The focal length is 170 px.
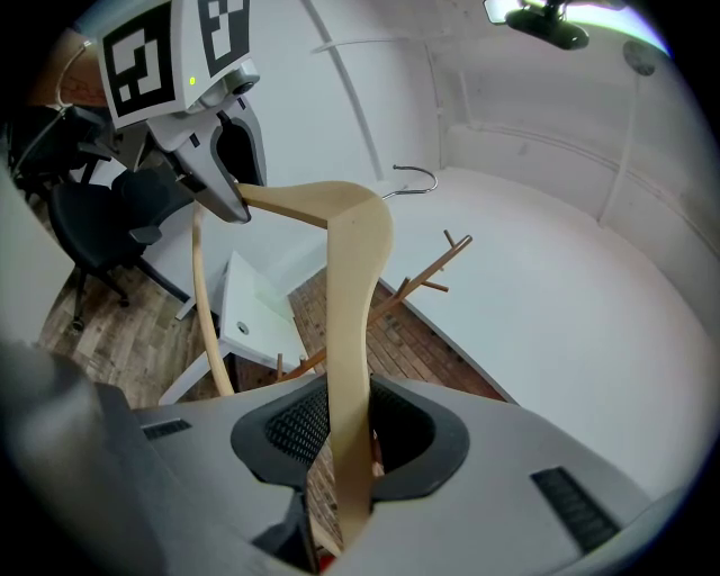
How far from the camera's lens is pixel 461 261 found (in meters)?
0.87

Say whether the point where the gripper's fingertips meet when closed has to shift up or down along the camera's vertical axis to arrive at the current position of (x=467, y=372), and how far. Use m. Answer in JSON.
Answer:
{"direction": "down", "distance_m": 0.343}

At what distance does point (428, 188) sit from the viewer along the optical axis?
4.620 ft

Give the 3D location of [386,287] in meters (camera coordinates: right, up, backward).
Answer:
(0.167, 0.002, -1.044)

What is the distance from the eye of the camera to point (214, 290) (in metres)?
1.15

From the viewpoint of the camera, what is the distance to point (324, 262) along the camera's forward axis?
150.1 centimetres

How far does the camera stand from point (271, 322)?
2.932 feet

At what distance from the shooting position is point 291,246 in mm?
1298

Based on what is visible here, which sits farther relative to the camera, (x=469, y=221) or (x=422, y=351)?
(x=469, y=221)

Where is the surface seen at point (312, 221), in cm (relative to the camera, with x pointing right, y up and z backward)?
(-3.4, 4.9, -11.7)

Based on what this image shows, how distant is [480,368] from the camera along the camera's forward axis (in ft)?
1.87

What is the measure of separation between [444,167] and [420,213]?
2.988ft

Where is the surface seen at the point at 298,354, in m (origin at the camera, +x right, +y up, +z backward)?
(-0.352, -0.389, -0.920)

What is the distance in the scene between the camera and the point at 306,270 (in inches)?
57.24

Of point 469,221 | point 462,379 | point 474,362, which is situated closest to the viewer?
point 474,362

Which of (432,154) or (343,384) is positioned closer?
(343,384)

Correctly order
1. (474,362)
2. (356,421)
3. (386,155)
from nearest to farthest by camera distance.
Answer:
(356,421), (474,362), (386,155)

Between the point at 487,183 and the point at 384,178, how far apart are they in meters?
0.97

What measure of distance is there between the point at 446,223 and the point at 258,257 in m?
1.42

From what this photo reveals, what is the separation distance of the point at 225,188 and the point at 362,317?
153 millimetres

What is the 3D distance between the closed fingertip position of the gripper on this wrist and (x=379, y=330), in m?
0.89

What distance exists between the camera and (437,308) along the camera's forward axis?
77.7 centimetres

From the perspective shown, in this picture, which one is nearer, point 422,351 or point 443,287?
point 443,287

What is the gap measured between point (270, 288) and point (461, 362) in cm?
123.3

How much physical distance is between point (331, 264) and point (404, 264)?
0.96 meters

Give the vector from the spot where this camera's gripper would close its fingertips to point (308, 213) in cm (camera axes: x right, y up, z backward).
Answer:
(-3.0, 10.8, -1.0)

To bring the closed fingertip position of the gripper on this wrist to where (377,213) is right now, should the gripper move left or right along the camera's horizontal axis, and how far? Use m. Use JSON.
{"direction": "right", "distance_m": 0.020}
